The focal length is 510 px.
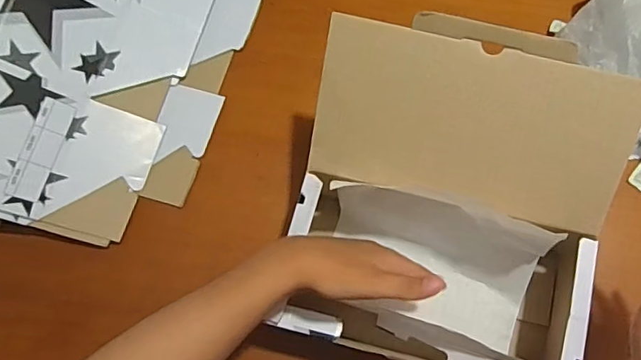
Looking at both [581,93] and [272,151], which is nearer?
[581,93]

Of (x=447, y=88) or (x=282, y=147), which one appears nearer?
(x=447, y=88)

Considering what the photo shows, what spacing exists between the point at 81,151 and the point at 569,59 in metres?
0.508

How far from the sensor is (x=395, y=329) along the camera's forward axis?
0.502m

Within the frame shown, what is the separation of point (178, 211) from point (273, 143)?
0.132m

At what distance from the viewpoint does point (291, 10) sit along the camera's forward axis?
2.133ft

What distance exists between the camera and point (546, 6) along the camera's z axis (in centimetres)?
61.4

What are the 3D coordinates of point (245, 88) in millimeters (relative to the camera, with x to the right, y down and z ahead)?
(-88, -110, 630)

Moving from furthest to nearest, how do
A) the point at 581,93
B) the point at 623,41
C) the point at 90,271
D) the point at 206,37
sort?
the point at 206,37 → the point at 90,271 → the point at 623,41 → the point at 581,93

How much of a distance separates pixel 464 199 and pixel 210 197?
29.1 centimetres

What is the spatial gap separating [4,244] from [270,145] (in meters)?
0.305

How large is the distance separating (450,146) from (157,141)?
0.344 meters

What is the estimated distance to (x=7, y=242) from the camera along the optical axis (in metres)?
0.592

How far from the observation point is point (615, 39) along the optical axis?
495 millimetres

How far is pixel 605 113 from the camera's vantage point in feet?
1.355

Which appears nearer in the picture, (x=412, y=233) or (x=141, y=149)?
(x=412, y=233)

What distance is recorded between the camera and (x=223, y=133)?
0.615 meters

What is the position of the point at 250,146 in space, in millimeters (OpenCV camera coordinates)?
(-81, -39, 611)

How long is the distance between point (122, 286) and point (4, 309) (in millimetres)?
128

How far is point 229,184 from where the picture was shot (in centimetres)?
60.1

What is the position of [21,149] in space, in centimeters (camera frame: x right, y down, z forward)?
(-30.7, -3.1, 56.3)

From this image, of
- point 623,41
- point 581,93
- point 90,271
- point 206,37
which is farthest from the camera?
point 206,37

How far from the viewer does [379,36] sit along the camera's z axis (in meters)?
0.436
